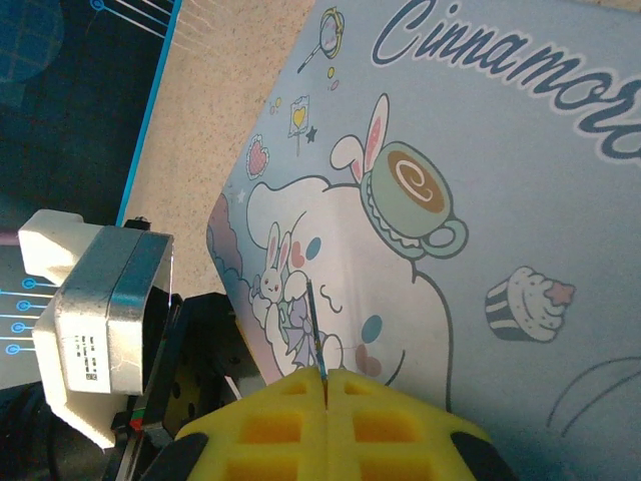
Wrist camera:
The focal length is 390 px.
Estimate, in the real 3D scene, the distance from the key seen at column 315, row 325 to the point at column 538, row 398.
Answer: 2.4 in.
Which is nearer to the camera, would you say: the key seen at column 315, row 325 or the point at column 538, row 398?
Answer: The point at column 538, row 398.
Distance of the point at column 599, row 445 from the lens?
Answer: 2.4 in.
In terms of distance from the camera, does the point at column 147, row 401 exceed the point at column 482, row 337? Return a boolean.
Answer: True
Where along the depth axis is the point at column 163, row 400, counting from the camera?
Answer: 5.5 in.
